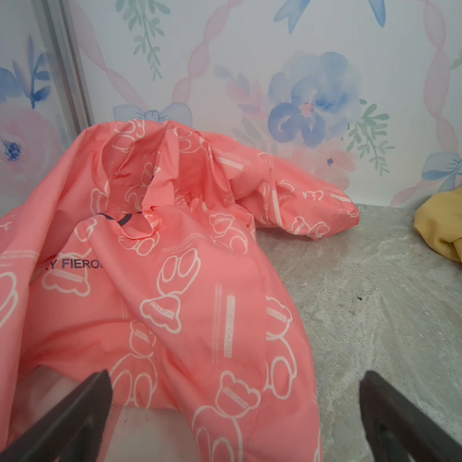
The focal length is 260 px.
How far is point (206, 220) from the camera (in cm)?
26.6
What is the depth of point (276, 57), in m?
0.403
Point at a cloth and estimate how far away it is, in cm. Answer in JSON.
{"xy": [123, 276], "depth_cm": 19.3}
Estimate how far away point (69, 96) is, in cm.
42.9
